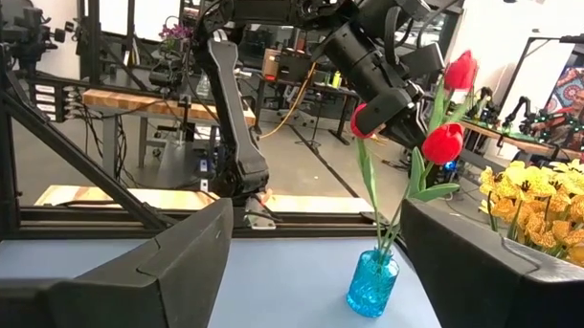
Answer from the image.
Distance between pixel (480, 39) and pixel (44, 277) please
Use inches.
220.6 inches
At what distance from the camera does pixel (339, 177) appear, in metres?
3.155 metres
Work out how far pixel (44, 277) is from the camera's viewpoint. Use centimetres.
43.7 centimetres
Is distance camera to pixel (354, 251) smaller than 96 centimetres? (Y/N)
Y
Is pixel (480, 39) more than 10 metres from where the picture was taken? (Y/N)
N
